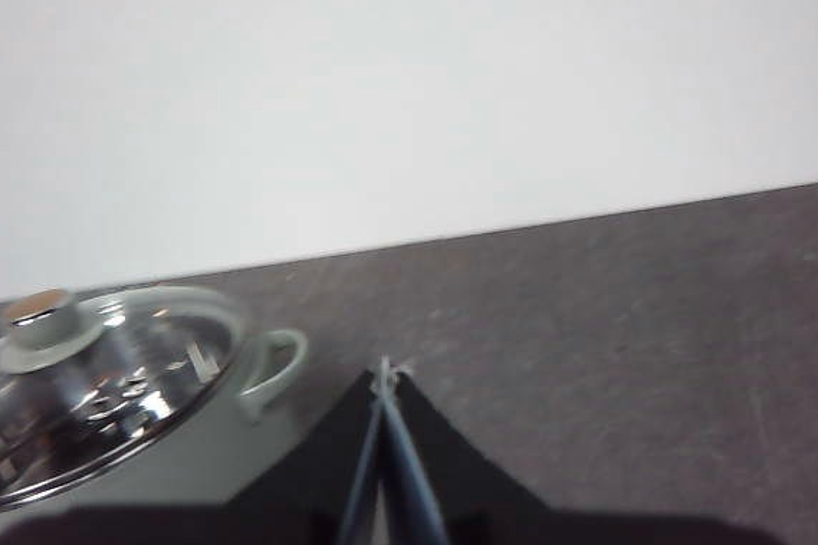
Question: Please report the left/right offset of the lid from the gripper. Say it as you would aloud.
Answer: left: twenty-three centimetres

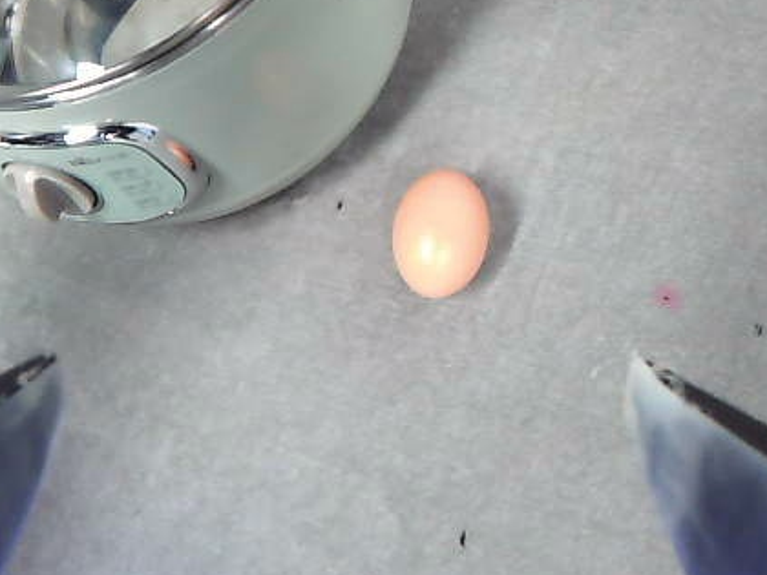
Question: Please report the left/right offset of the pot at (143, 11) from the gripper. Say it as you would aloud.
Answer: left: twelve centimetres

